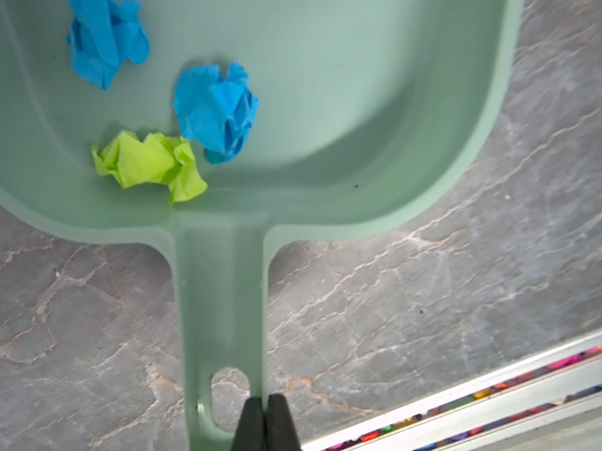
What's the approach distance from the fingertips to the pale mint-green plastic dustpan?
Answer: 4.6 cm
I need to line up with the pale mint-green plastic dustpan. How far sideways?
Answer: Right by 4.1 cm
